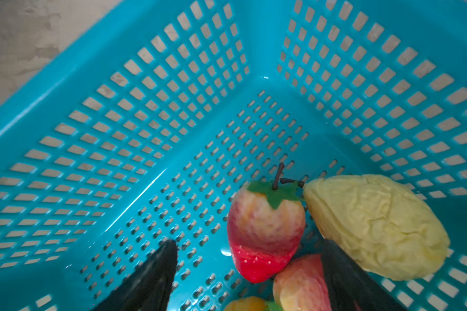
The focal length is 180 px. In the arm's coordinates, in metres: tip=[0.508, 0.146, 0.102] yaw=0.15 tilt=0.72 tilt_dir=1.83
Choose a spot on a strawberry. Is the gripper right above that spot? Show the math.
Strawberry: pixel (264, 230)
Spot straight below the gripper: (251, 240)
Offset right in the image ≈ 0.009 m
Offset up in the image ≈ 0.006 m
Image right, in the arm's axes = (cos(yaw), sin(yaw)) = (cos(0.15), sin(0.15)) = (0.989, 0.149)
Image up, in the arm's axes = (-sin(yaw), cos(yaw)) = (-0.149, 0.989)
Move = offset right × image right + offset up × image up = 0.009 × (0.989, 0.149) + 0.006 × (-0.149, 0.989) = (0.008, 0.007) m
New position = tip + move = (0.508, 0.146) + (0.008, 0.007) = (0.516, 0.153) m
Distance to move = √(0.008² + 0.007²) = 0.011 m
Lined up (within 0.02 m)? 0.011 < 0.02, so yes
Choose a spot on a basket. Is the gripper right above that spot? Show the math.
Basket: pixel (136, 105)
Spot straight below the gripper: (251, 240)
Offset right in the image ≈ -0.078 m
Offset up in the image ≈ 0.086 m
Image right, in the arm's axes = (cos(yaw), sin(yaw)) = (cos(0.15), sin(0.15)) = (0.989, 0.149)
Image up, in the arm's axes = (-sin(yaw), cos(yaw)) = (-0.149, 0.989)
Move = offset right × image right + offset up × image up = -0.078 × (0.989, 0.149) + 0.086 × (-0.149, 0.989) = (-0.090, 0.073) m
New position = tip + move = (0.508, 0.146) + (-0.090, 0.073) = (0.418, 0.219) m
Distance to move = √((-0.090)² + 0.073²) = 0.116 m
Lined up (within 0.02 m)? 0.116 ≥ 0.02, so no
